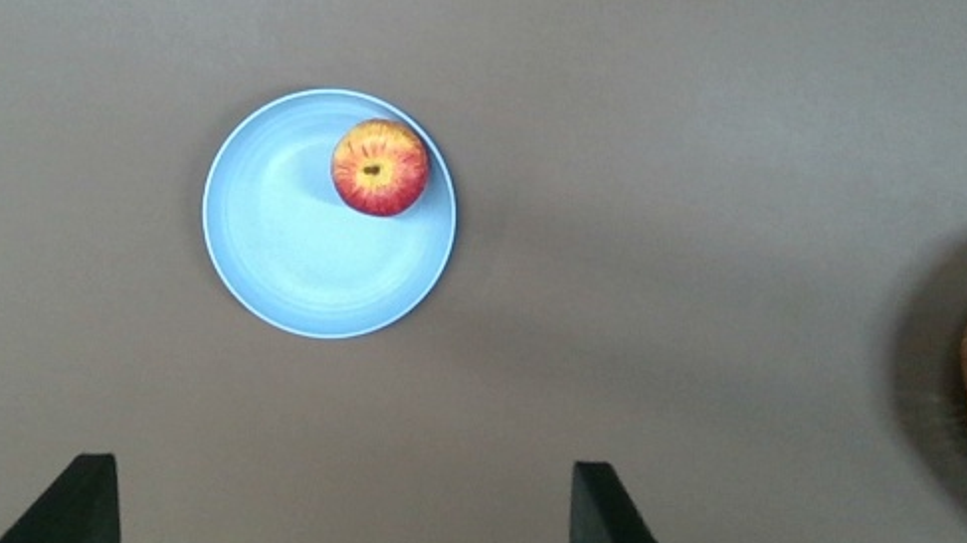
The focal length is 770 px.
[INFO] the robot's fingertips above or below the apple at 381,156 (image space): below
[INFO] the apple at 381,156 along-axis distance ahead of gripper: 40.7 centimetres
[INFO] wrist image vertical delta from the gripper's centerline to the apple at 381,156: 7.0 centimetres up
